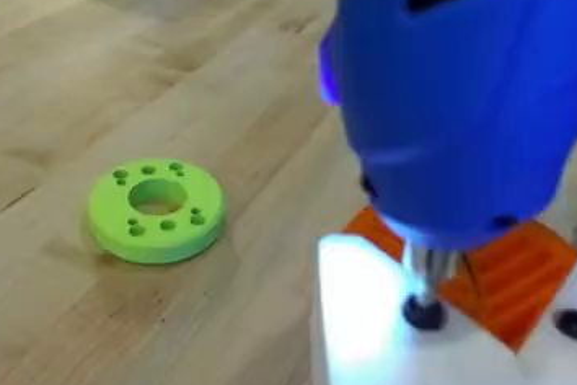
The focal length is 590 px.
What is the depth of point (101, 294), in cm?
35.0
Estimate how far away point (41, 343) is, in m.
0.32
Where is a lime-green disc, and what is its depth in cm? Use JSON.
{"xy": [155, 199], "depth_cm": 41.3}
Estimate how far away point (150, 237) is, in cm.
36.4
